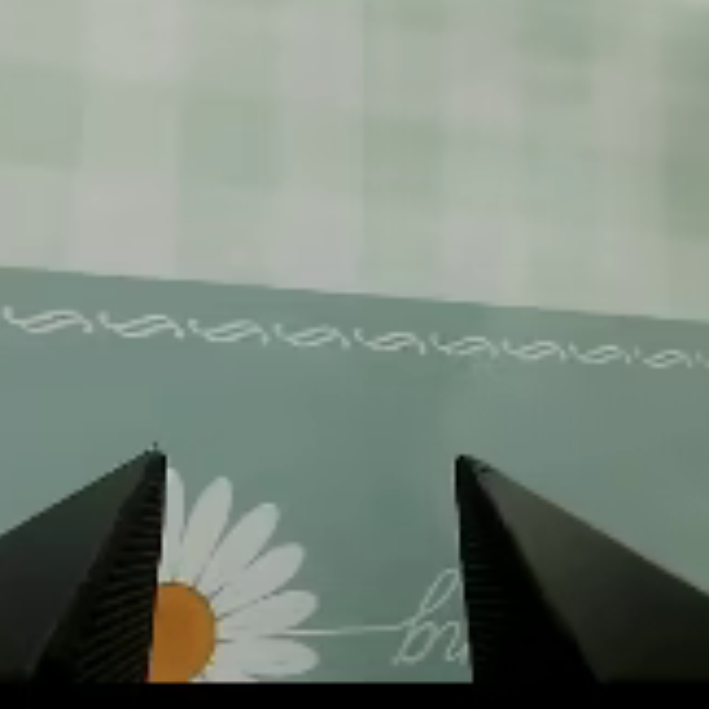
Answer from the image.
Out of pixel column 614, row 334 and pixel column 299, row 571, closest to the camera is pixel column 299, row 571.
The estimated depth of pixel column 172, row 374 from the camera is 396 millimeters.
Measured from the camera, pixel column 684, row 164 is 500 millimeters away.
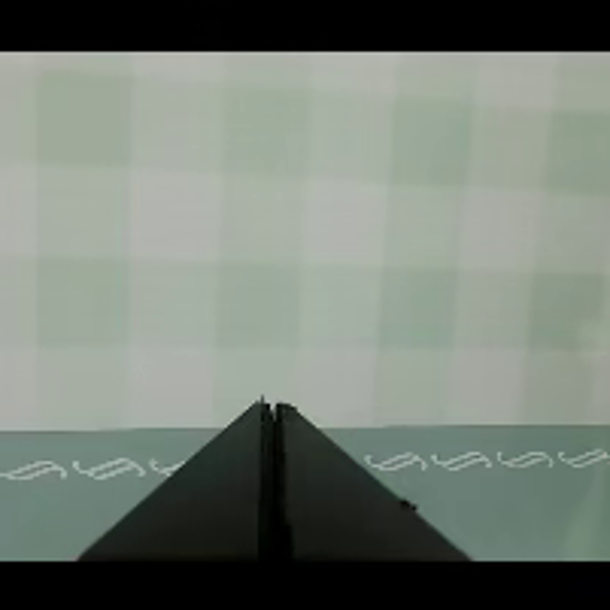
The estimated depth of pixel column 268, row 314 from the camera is 336 millimeters.
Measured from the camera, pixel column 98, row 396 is 325 millimeters away.
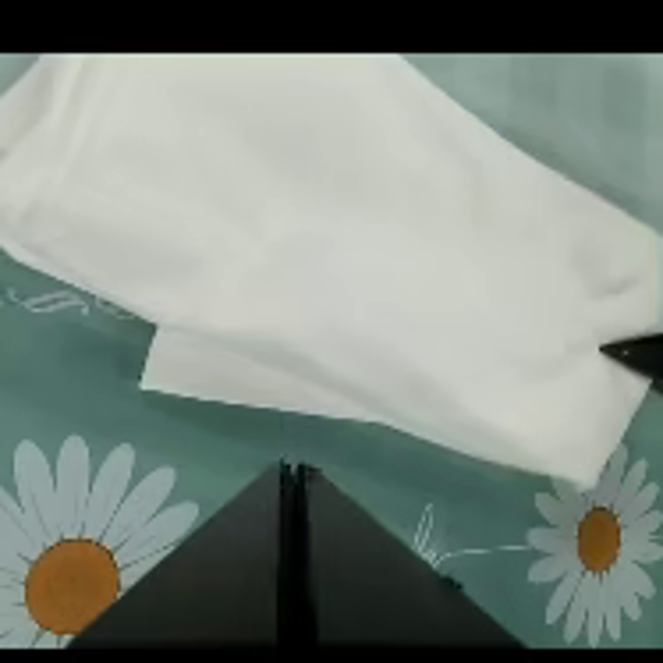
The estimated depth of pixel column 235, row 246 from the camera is 368 millimeters.
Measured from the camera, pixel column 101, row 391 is 344 millimeters away.
